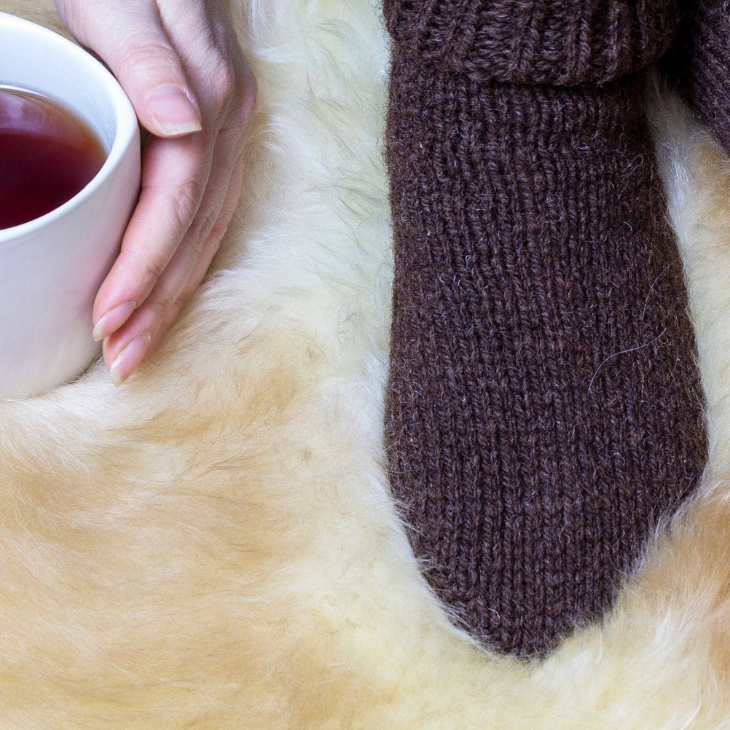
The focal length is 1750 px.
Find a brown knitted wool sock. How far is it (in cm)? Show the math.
Position in the image: (533, 346)
Edge pixels: (516, 84), (546, 645)
Size in pixels = √((546 - 516)² + (645 - 84)²) = 562 px
True size ≈ 18.1 cm
Distance from the camera = focal length · true size / size in pixels = 1750 · 18.1 / 562 = 56.4 cm
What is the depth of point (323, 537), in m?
0.532
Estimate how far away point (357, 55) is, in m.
0.620
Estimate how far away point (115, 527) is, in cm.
52.7
